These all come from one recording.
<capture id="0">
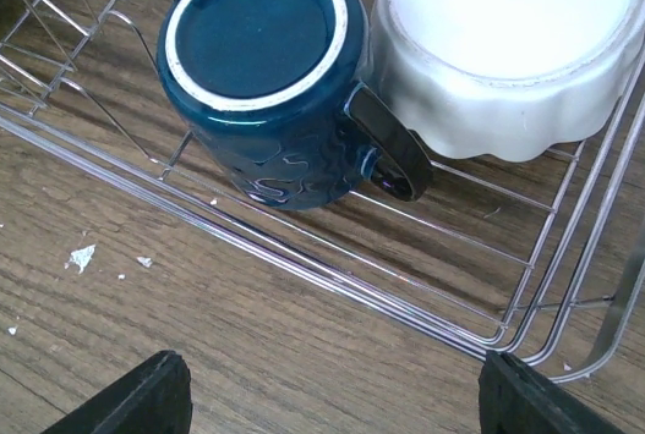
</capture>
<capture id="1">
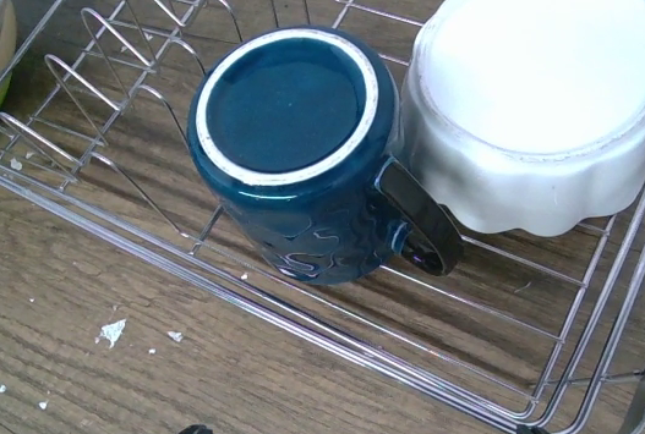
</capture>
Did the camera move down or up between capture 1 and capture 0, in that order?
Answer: down
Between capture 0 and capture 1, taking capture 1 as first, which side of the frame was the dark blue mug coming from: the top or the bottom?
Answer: the bottom
